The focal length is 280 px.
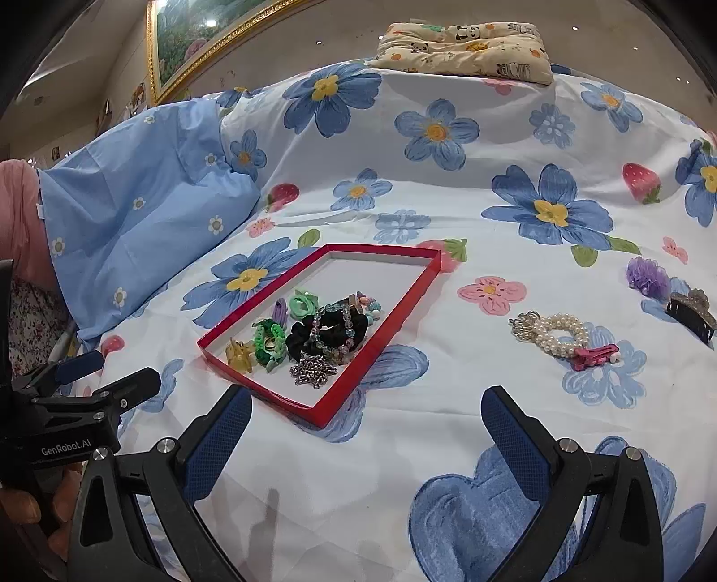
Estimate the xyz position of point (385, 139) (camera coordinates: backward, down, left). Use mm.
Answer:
(-541, -378, -48)

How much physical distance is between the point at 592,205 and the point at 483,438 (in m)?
0.56

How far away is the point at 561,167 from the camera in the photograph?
0.43m

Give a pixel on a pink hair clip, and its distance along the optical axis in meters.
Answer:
[594,356], 0.187 meters

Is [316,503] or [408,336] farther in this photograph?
[408,336]

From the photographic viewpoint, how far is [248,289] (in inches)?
17.80

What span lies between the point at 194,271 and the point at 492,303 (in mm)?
610

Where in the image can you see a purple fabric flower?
(645, 276)

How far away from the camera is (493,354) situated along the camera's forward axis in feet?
0.77

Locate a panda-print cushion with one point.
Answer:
(466, 52)

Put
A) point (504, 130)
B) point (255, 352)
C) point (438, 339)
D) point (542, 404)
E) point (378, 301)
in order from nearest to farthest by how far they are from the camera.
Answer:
point (542, 404) < point (438, 339) < point (255, 352) < point (378, 301) < point (504, 130)

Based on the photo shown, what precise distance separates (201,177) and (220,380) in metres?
0.75

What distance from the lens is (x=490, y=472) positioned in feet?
0.45

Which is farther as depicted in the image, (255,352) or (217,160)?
(217,160)

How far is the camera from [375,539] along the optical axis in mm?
117

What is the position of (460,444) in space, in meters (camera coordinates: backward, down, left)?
(-0.161, 0.092, -0.065)

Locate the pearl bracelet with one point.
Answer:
(560,336)

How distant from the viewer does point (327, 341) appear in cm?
27.4

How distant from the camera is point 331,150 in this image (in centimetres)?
60.1

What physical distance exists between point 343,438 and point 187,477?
14.9 cm

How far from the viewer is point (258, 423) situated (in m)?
0.20
